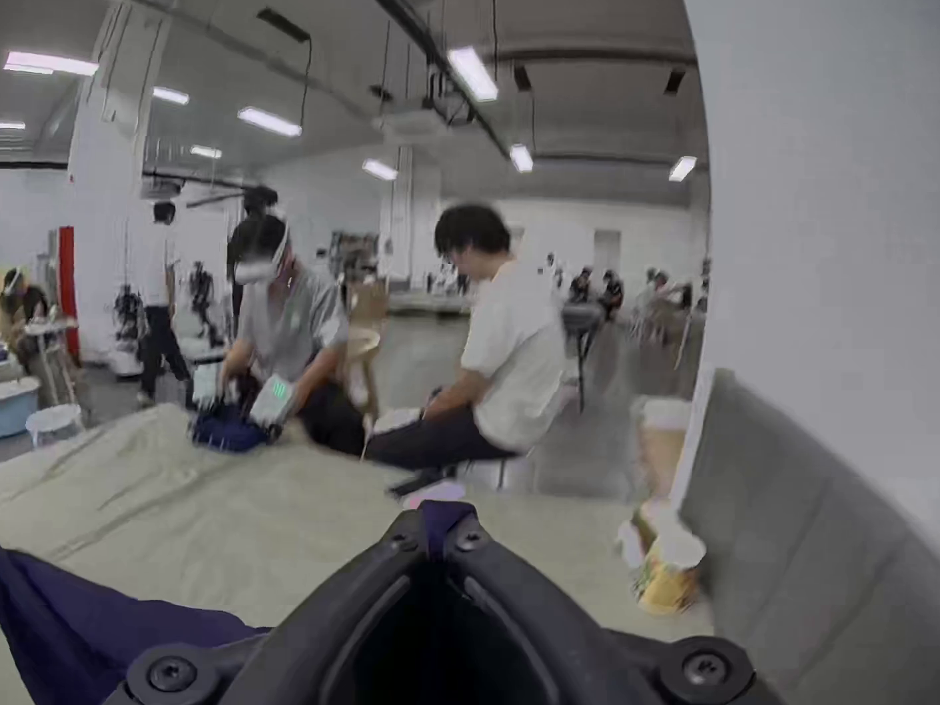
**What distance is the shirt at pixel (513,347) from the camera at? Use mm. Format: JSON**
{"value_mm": 1029}

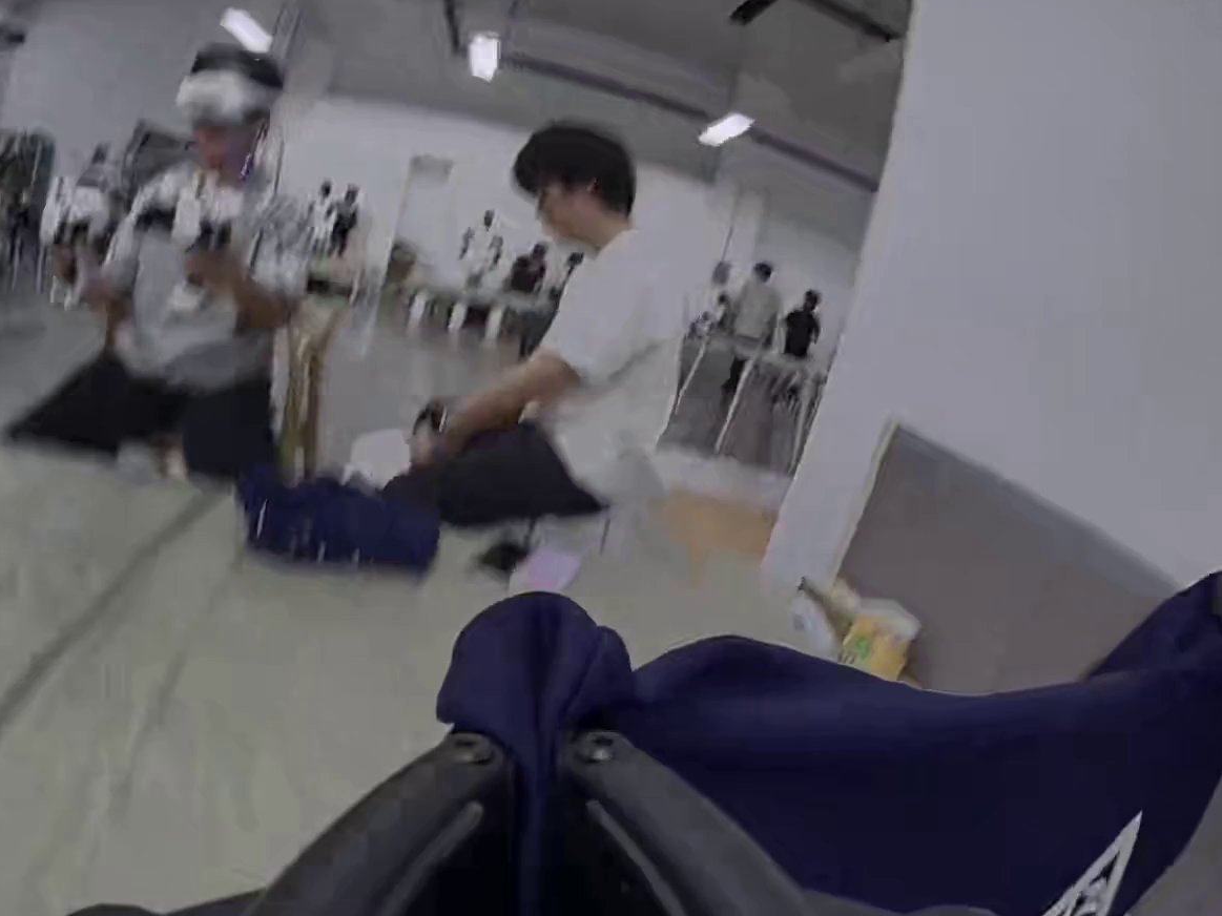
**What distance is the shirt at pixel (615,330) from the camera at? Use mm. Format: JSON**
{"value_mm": 1077}

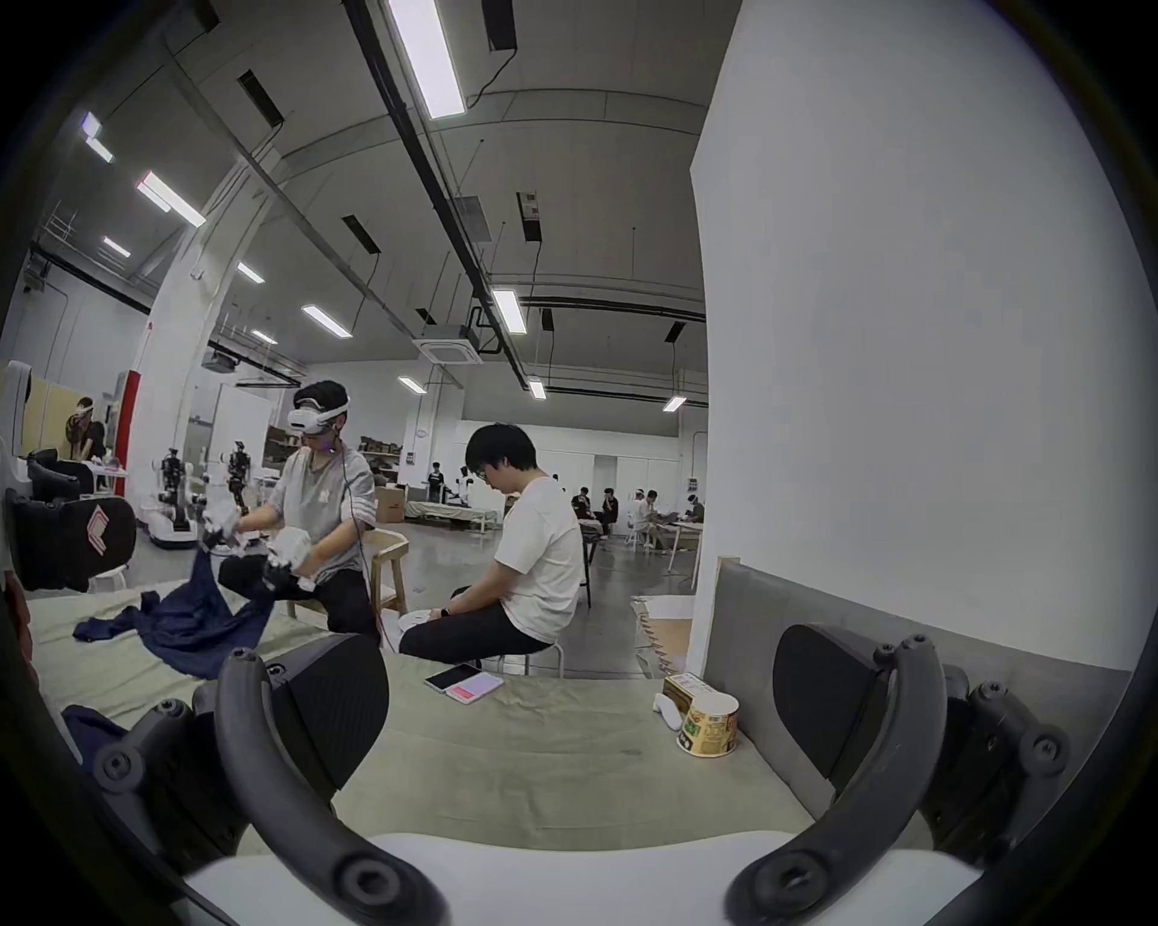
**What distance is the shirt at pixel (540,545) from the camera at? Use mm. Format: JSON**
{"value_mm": 1022}

